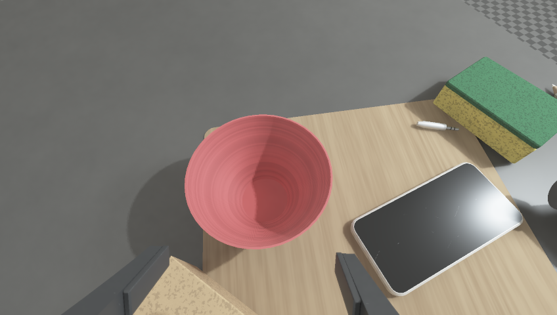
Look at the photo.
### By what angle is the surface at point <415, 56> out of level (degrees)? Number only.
0

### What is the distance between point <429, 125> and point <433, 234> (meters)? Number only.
0.120

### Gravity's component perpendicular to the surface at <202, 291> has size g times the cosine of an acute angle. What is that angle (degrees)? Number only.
0

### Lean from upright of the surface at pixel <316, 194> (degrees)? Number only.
29

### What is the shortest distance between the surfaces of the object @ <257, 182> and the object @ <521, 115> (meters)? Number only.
0.169

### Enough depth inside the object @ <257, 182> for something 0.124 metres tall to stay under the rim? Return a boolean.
false

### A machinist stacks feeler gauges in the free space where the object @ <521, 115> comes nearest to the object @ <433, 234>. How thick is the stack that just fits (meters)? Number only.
0.036

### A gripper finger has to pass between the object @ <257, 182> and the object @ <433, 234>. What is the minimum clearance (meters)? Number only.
0.049

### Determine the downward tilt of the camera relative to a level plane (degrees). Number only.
60

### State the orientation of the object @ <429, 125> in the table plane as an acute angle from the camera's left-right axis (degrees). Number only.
12

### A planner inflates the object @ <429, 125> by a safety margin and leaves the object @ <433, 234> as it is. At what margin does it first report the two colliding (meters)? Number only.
0.041

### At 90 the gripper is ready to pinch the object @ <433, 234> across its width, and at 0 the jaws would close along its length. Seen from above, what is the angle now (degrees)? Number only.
28

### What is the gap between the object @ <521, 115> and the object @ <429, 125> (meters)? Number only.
0.008

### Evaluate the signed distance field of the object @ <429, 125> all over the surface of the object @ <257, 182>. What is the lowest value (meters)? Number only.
0.140

